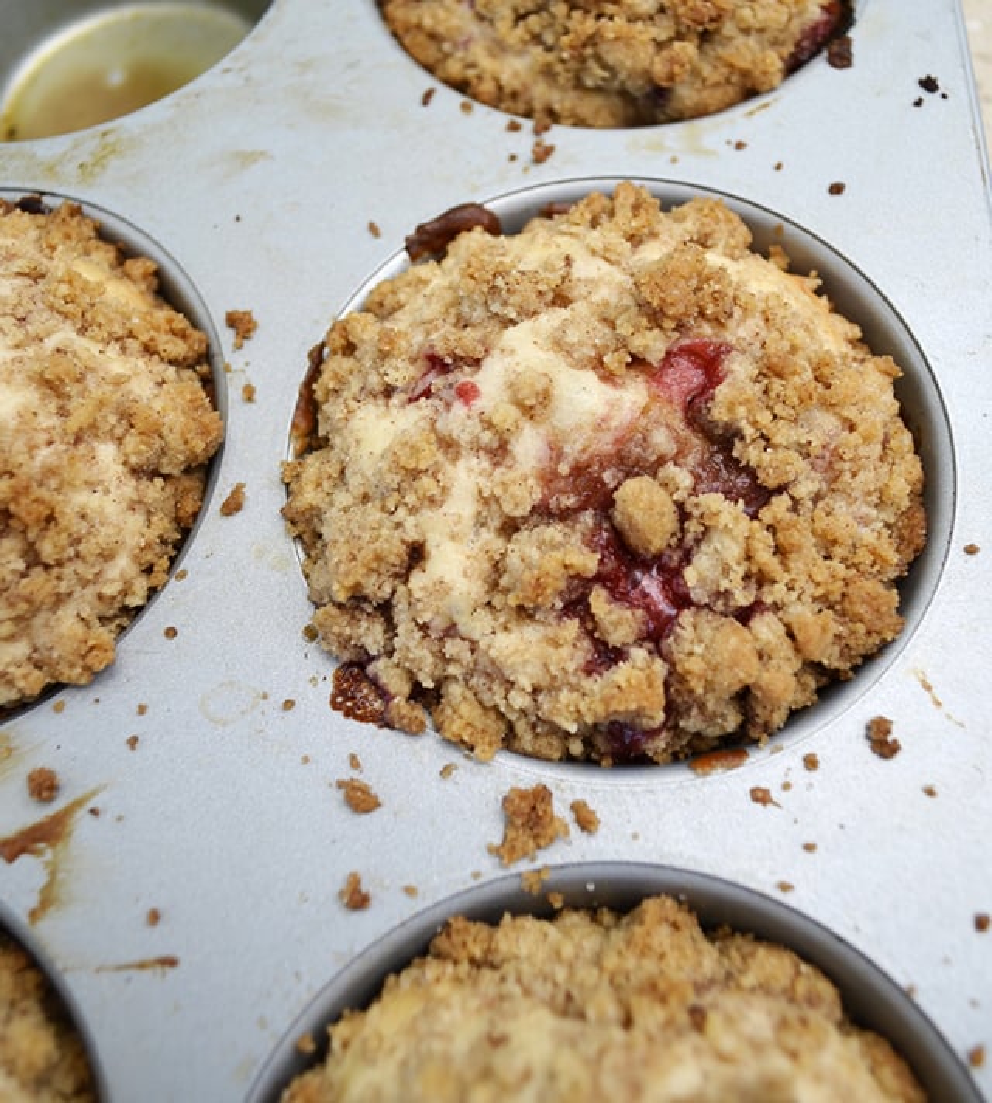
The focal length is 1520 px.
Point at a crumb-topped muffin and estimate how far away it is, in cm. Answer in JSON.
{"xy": [606, 485], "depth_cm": 16.1}
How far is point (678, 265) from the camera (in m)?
0.16
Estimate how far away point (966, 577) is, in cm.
16.7
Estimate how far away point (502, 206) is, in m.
0.19
